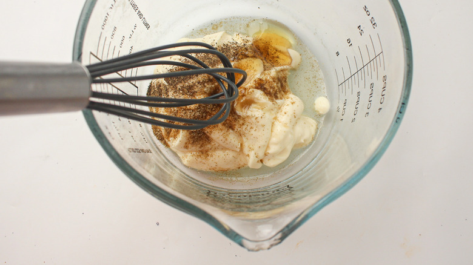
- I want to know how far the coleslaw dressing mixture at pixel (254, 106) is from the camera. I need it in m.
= 0.252
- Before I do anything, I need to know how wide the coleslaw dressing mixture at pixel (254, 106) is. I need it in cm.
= 11.0
